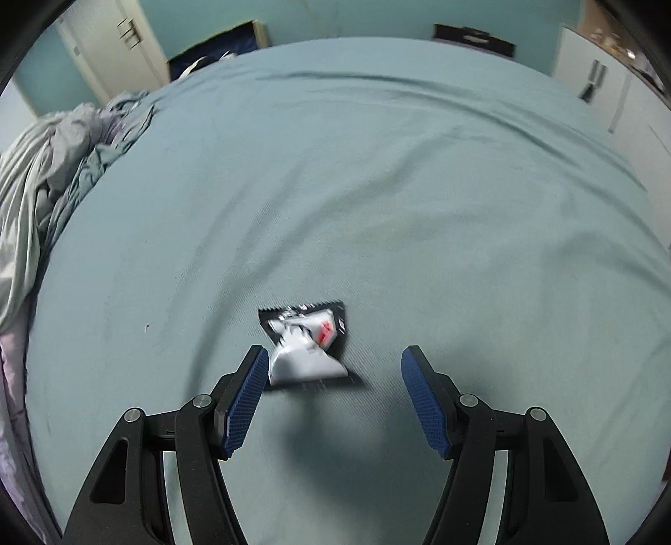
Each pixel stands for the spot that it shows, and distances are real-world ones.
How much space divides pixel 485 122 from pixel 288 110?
0.28 metres

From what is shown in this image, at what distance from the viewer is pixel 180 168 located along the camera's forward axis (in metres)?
0.29

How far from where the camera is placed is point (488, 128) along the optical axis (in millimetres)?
258

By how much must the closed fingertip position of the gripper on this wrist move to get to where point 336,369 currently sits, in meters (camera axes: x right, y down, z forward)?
(0.000, 0.017, 0.024)

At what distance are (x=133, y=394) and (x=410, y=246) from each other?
11.59 inches

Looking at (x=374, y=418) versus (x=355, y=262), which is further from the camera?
(x=355, y=262)

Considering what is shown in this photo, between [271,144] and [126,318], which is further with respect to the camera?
[271,144]

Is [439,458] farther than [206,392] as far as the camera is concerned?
No

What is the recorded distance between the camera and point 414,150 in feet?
0.81

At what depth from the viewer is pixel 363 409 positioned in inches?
6.46

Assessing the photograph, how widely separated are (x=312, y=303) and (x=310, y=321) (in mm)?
29

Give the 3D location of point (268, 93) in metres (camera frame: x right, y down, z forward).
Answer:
(-0.111, -0.315, 0.338)

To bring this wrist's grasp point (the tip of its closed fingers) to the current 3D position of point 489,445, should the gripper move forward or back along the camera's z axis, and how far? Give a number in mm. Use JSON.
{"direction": "back", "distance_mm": 76}

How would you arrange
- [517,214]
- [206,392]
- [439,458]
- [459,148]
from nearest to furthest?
[439,458]
[206,392]
[517,214]
[459,148]

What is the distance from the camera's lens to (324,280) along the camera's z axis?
202 millimetres

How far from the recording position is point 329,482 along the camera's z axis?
145mm

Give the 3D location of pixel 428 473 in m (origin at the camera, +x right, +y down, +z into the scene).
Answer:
(0.068, 0.138, 0.139)

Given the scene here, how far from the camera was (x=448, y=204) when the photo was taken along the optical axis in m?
0.22

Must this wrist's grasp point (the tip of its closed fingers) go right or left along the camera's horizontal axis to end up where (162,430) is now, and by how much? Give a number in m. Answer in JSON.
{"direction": "left", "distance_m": 0.059}

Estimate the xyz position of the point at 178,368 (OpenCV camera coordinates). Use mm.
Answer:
(-134, 74, 185)

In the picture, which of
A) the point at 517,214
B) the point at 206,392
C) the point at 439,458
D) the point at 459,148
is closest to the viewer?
the point at 439,458

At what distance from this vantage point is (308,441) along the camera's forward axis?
0.519 feet

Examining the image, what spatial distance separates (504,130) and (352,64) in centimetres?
29.7

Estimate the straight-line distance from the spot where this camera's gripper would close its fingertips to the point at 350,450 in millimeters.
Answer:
86

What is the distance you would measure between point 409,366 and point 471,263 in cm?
12.6

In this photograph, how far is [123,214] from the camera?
10.76 inches

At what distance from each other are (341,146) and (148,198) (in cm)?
26.6
